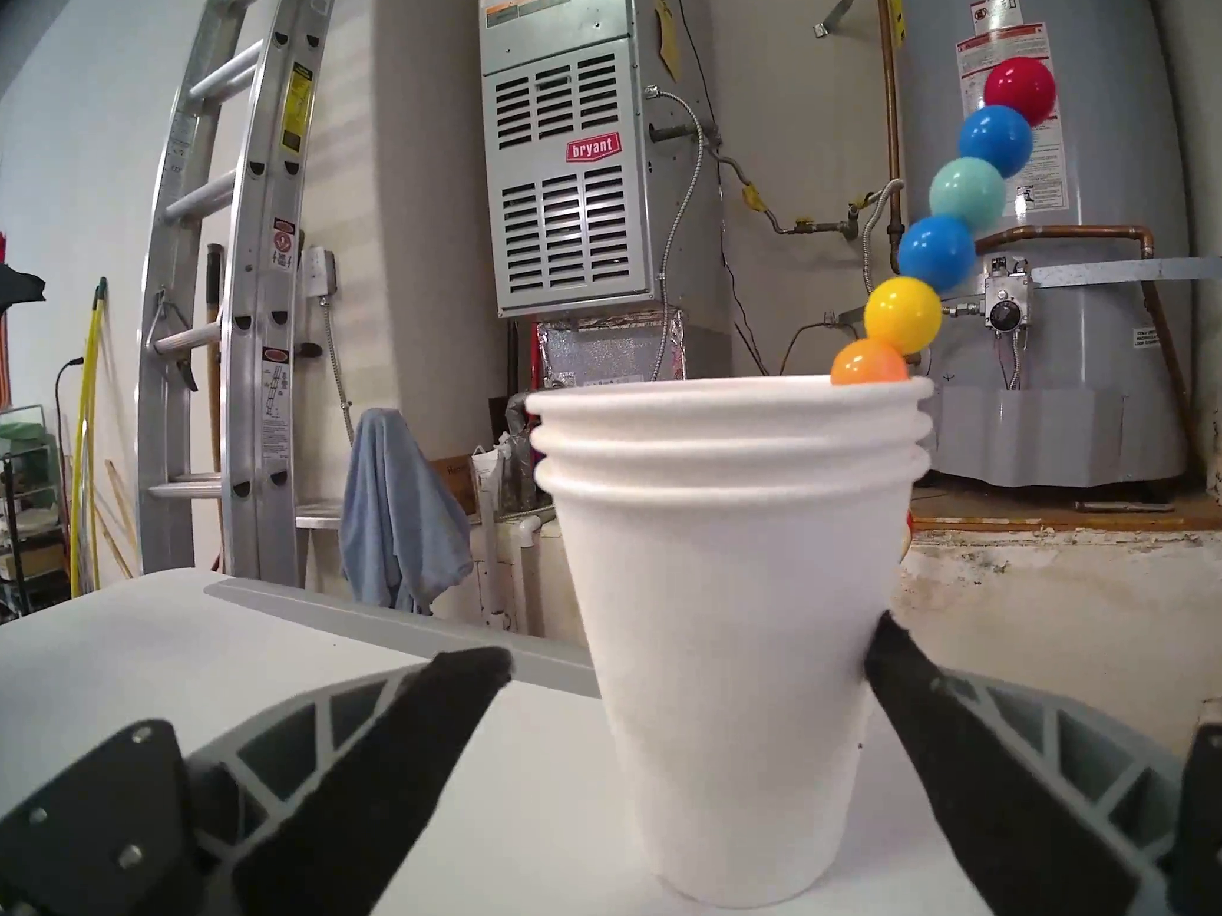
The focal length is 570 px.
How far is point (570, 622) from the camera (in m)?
1.294
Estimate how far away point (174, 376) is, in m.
1.089
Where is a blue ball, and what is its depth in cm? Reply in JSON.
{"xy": [937, 247], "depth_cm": 12.4}
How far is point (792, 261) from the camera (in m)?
1.684
